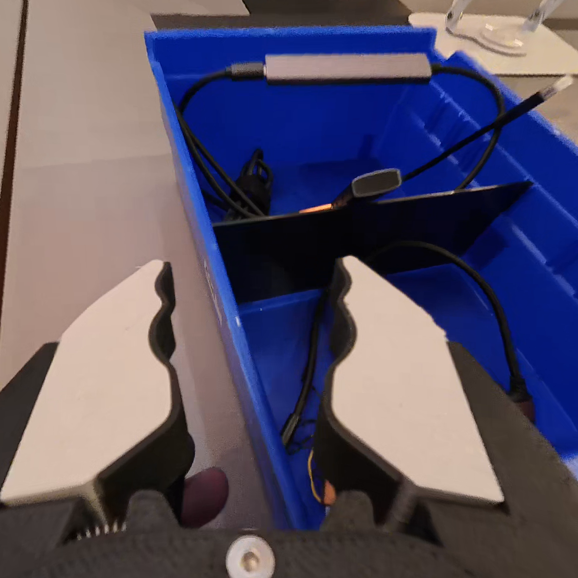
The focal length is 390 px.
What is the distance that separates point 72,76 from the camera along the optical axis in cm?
37.0

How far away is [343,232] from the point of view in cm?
21.8

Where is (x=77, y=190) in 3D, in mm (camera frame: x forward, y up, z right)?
(285, 76, -164)

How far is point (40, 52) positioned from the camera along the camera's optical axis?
38.6 cm

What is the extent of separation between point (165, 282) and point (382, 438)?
7.7cm

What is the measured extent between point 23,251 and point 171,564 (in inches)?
10.43

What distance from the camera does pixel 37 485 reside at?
0.188ft

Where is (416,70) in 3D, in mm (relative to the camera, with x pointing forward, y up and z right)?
(237, 128, 73)

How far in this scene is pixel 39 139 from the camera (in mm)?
311

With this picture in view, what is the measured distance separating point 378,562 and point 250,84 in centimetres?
28.5

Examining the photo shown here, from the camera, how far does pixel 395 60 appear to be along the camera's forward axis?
0.240 metres

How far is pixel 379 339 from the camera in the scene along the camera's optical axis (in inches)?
3.65

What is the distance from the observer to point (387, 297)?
0.353 feet

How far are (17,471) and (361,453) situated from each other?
5.7cm

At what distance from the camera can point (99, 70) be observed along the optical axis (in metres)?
0.383

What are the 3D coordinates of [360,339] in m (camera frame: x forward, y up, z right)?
(0.092, -0.012, 0.016)
